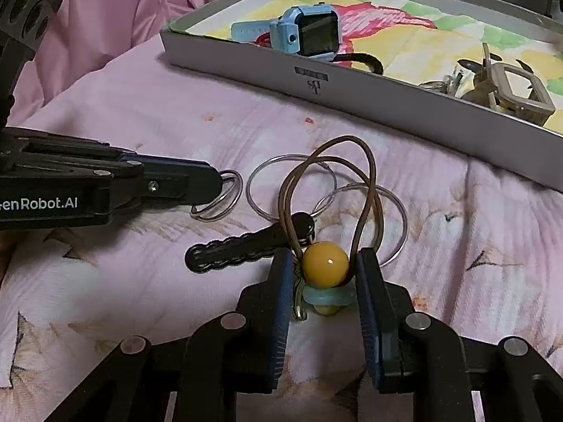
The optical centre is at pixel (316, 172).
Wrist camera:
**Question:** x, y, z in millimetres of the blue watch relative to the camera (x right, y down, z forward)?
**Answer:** [-7, -98, 213]

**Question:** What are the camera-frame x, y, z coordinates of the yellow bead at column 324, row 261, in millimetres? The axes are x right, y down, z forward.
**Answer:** [2, 31, 115]

